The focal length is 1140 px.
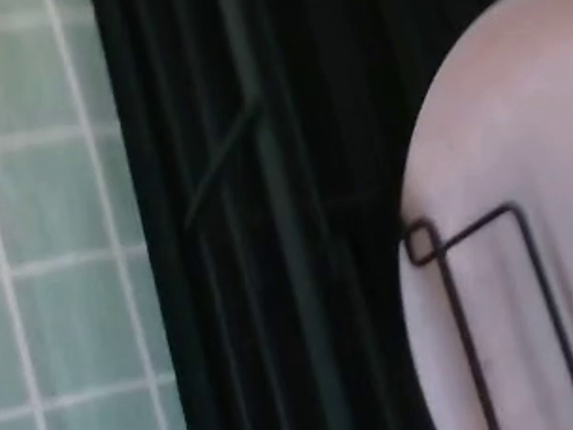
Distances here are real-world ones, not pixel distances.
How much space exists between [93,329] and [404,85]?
0.516 ft

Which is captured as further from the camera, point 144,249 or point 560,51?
point 144,249

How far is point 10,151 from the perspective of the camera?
16.89 inches

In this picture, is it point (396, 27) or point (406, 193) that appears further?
point (396, 27)

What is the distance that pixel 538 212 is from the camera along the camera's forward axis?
0.356 meters

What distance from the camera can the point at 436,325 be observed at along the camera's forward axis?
37.6 cm

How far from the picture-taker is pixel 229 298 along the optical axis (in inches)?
15.74

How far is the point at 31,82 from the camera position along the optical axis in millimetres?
443

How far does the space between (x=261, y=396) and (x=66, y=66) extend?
0.156 meters

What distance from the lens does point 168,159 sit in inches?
16.63

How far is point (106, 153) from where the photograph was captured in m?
0.441

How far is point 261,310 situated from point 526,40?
0.131 meters

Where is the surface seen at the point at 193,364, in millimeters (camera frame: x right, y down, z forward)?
(-32, 52, 394)

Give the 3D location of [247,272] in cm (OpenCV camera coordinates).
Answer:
(-1.4, 2.1, 40.8)

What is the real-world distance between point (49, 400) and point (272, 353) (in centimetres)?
7.9

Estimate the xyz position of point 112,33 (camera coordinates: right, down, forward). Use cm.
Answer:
(-6.7, -7.0, 44.5)

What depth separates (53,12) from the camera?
458mm

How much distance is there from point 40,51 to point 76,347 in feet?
0.399

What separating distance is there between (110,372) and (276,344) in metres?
0.061

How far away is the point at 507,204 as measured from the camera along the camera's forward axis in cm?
35.7

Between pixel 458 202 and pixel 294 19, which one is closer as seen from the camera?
pixel 458 202
